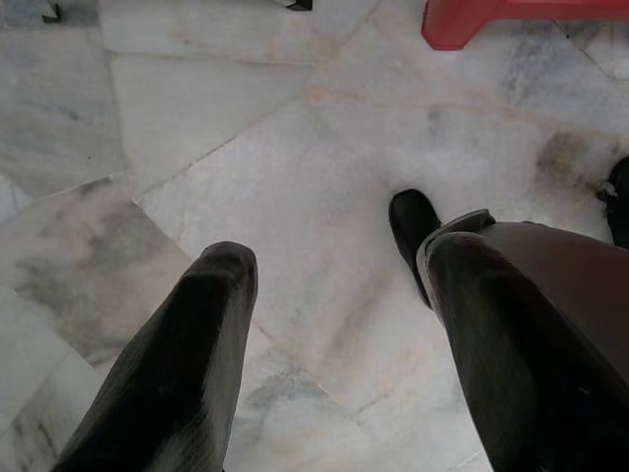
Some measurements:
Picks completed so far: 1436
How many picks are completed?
1436 picks
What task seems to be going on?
No clear task; gripper held over the floor
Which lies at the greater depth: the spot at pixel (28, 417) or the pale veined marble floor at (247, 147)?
The spot at pixel (28, 417)
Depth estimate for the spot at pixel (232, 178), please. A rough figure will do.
65 cm
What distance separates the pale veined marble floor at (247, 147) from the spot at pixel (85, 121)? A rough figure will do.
28 cm
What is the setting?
Indoors, over a marble floor
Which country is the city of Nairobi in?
Nairobi is in Kenya.
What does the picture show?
Two dark gripper fingers point down over a pale stone floor, with a dark shoe and part of a person's leg on the right and part of a red object at the top.
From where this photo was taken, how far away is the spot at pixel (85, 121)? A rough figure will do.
66 cm
